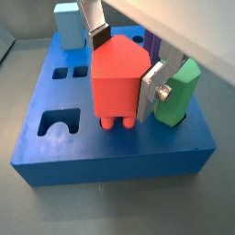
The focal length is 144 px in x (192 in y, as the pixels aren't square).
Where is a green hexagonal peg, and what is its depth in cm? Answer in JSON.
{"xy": [174, 92], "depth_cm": 14.8}
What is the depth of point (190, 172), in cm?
19.0
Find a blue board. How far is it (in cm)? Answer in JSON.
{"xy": [109, 156], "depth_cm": 15.6}
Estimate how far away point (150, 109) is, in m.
0.134
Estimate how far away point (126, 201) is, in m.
0.180
